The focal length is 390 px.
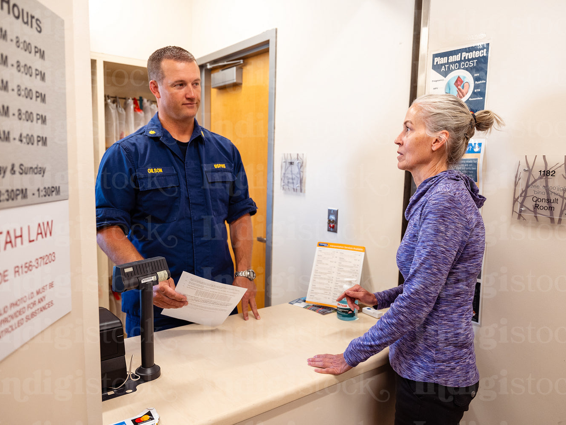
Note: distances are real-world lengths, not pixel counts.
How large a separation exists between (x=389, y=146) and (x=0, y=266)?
1503 mm

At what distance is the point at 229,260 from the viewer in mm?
1822

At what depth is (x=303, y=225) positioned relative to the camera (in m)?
2.19

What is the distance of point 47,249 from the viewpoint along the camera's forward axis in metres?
0.53

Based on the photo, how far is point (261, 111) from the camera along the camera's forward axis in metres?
2.53

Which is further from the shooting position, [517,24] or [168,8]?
[168,8]

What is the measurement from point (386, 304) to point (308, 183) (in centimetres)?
91

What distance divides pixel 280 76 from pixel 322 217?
0.89 m

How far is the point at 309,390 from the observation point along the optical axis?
43.5 inches

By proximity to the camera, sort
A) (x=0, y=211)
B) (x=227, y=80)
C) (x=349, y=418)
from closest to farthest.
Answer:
1. (x=0, y=211)
2. (x=349, y=418)
3. (x=227, y=80)

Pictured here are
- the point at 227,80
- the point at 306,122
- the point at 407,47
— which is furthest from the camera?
the point at 227,80

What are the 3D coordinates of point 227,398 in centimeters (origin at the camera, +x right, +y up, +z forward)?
(-15, -49, 103)

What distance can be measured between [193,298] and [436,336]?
77cm

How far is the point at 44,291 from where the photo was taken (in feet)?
1.73

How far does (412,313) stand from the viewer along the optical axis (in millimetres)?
1018

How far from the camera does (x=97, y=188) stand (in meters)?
1.52

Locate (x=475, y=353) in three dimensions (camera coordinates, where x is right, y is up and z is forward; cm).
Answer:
(73, -53, 143)

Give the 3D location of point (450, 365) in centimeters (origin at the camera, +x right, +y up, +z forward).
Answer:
(47, -43, 107)

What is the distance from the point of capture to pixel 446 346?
107cm

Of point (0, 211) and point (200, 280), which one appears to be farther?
point (200, 280)

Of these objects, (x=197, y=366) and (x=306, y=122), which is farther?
(x=306, y=122)

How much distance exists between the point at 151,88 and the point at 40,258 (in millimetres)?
1481

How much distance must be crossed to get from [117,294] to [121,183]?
182cm
